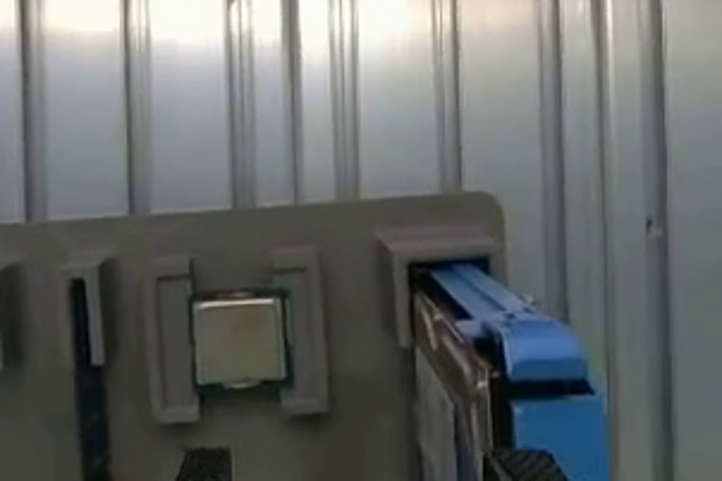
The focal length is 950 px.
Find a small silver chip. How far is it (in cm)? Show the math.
Pixel: (237, 324)
Edges: (192, 339), (285, 339)
Apparent span = 285 - 192 = 93 px
Real span ≈ 3.4 cm
Depth = focal length · real span / apparent span = 950 · 3.4 / 93 = 34.7 cm
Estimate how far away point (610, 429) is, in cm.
36.6
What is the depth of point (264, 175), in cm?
36.4
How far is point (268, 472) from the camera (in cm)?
35.4
